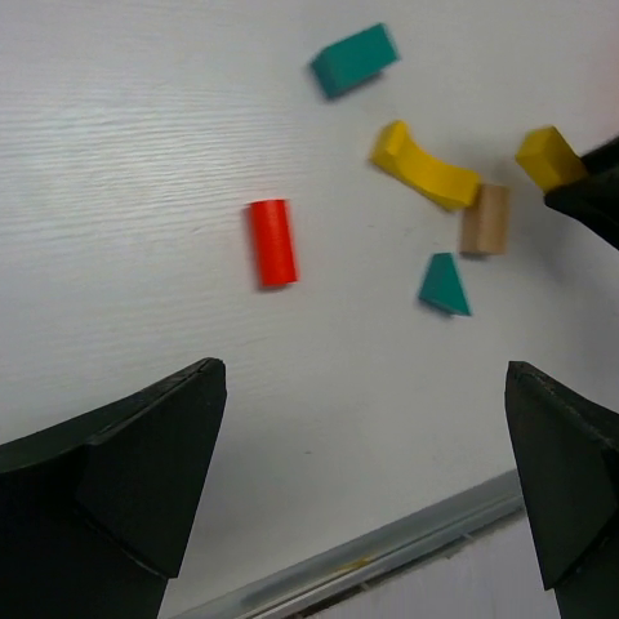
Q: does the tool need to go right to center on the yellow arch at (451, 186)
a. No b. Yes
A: b.
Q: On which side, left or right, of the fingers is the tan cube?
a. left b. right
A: b.
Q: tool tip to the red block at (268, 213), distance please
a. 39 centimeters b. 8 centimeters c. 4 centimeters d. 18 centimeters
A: d.
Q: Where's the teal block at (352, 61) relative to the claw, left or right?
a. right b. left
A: b.
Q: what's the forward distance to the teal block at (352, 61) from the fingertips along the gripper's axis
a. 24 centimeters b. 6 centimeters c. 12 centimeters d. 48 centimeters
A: a.
